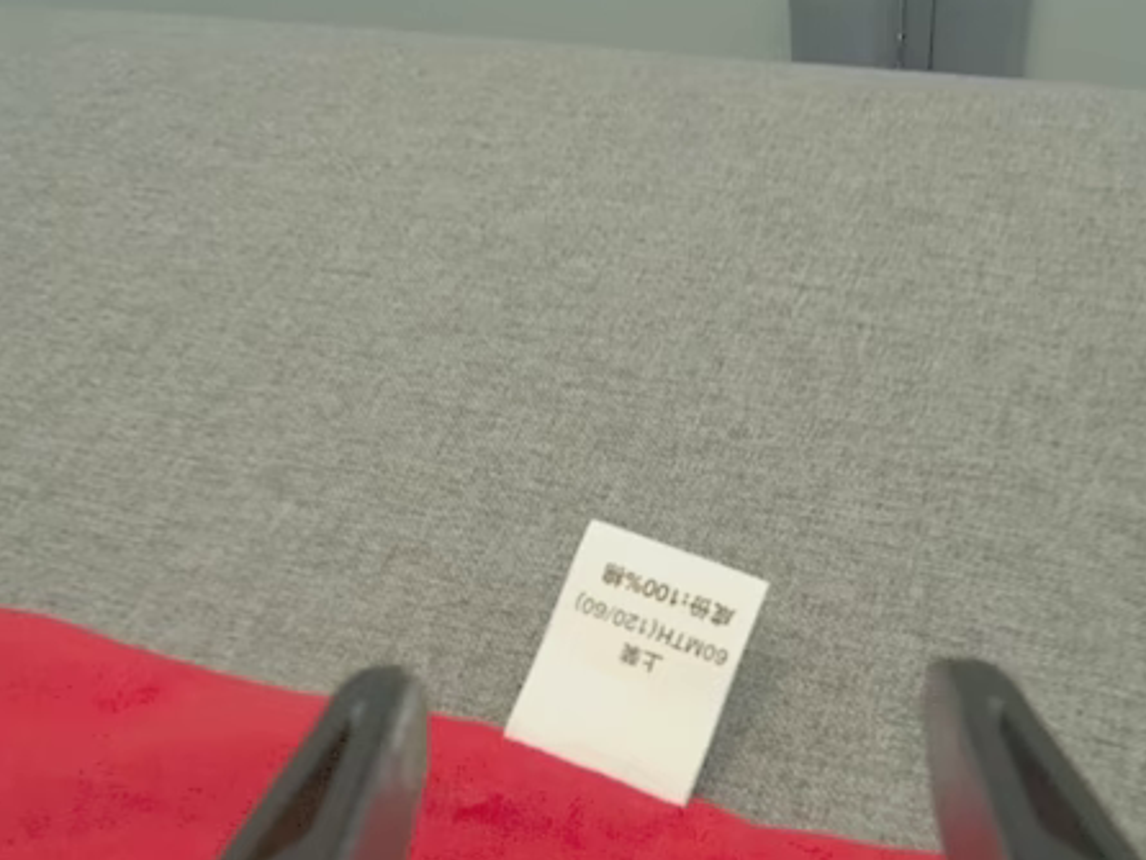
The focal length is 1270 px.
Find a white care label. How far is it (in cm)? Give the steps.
Location: (633, 671)
Opposite edges: (594, 769), (681, 552)
Span in the image = √((681 − 594)² + (769 − 552)²) = 234 px
Actual span ≈ 3.0 cm
Depth = focal length × actual span ÷ span in the image = 1270 × 3.0 ÷ 234 = 16.3 cm
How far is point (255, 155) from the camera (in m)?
0.27
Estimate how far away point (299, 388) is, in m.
0.22
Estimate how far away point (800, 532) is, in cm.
18.9
